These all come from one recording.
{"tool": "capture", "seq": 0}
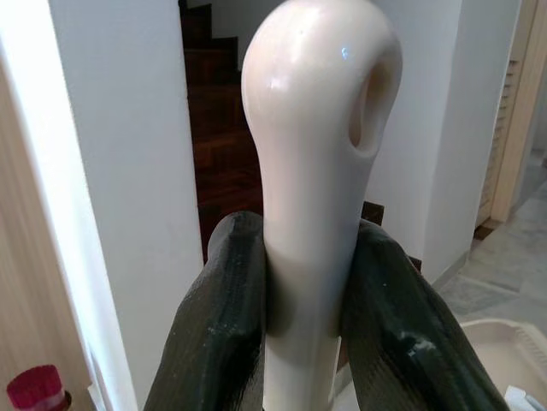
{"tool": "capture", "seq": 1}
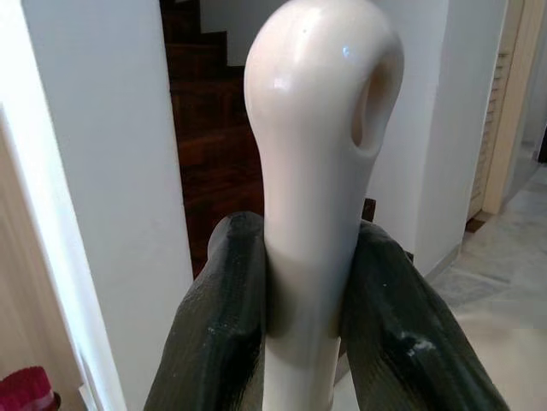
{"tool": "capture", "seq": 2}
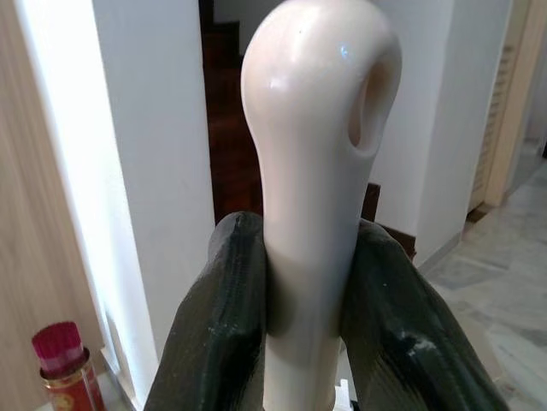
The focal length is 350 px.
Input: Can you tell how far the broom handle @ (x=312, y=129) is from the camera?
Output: ~0.058 metres.
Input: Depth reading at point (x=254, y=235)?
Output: ~0.073 metres.
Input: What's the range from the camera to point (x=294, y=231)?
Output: ~0.067 metres.
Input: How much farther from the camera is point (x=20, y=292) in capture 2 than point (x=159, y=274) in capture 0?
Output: 0.341 metres.
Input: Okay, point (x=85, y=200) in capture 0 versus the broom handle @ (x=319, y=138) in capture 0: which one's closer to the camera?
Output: The broom handle @ (x=319, y=138) in capture 0.
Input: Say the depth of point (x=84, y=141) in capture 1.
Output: ~0.393 metres.
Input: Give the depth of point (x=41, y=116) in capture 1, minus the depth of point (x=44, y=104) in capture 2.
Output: -0.357 metres.
